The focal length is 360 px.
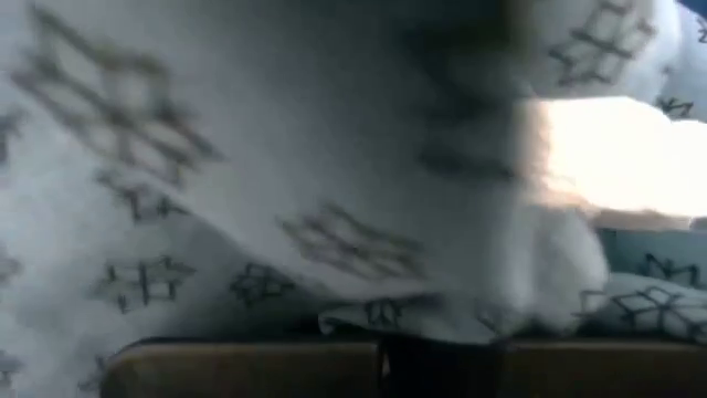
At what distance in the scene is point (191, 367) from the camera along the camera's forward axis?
36 millimetres

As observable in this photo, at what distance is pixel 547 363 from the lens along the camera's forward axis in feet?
0.118

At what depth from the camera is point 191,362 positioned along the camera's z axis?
0.119 feet
